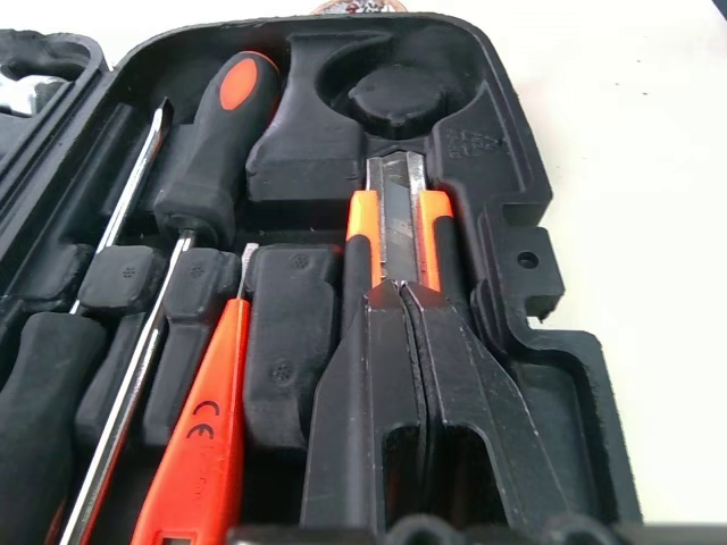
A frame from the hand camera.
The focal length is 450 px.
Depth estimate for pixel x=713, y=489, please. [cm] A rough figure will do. 10 centimetres
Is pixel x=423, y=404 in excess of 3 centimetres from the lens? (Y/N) Y
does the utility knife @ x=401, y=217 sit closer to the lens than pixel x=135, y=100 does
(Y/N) Y
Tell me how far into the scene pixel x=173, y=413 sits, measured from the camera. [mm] 96 millimetres
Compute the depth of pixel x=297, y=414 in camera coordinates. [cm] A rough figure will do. 9 centimetres
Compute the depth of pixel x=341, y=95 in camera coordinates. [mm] 166 millimetres
